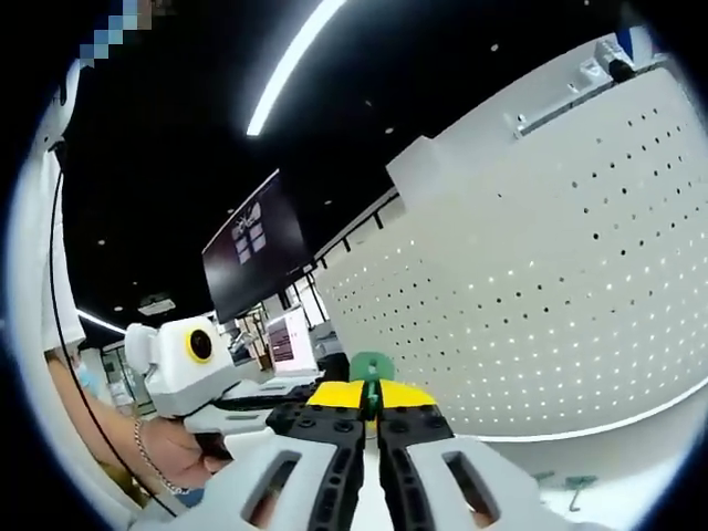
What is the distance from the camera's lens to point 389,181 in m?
3.586

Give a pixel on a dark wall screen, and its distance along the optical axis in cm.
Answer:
[252, 257], 73.0 cm

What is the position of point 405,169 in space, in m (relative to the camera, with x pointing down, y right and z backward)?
(-1.352, 0.506, -2.873)

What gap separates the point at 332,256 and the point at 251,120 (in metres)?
3.880

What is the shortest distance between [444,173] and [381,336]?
2673 mm

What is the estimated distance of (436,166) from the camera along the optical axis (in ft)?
8.462

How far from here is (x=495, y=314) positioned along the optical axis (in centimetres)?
23.5

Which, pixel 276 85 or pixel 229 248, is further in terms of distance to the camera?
pixel 276 85

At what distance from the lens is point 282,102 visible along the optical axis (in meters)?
1.709

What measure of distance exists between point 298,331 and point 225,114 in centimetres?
204.5

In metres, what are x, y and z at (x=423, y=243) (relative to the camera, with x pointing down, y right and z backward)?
(-0.035, 0.070, -0.285)

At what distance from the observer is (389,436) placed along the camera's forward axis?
2.31 inches

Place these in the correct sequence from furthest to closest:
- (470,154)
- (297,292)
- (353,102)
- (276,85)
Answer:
(297,292), (470,154), (353,102), (276,85)

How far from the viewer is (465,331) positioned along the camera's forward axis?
10.54 inches

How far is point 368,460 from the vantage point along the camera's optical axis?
334 mm

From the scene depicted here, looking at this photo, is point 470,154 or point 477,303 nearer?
point 477,303

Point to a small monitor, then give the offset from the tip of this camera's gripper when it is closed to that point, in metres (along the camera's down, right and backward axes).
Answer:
[284,337], offset (0.197, -0.324, -0.698)

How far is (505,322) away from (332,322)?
1.141 feet

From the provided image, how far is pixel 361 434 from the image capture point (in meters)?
0.060
